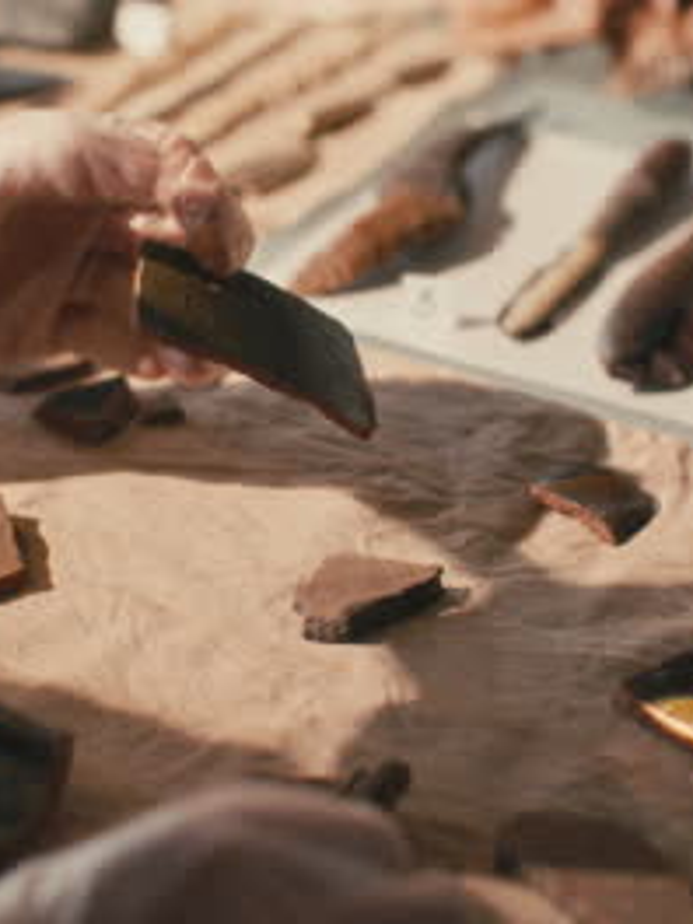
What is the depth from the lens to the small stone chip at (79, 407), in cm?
98.1
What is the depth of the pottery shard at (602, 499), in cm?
93.8
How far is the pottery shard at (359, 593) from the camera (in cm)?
88.5
